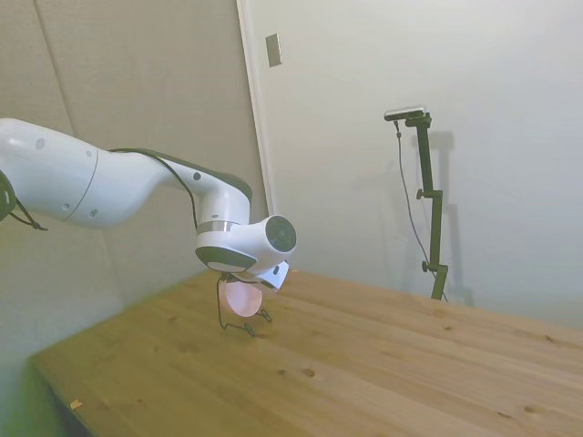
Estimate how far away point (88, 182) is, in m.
0.444
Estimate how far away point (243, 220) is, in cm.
65.6
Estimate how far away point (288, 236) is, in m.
0.643
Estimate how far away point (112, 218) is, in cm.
48.2
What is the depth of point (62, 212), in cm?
44.6
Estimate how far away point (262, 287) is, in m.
0.824
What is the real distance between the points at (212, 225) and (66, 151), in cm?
25.5
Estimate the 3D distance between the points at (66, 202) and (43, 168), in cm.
4.7
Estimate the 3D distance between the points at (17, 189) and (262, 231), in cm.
34.3
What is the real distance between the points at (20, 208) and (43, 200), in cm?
2.7
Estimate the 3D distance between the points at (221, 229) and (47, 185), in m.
0.269
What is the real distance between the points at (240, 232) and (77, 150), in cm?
27.4
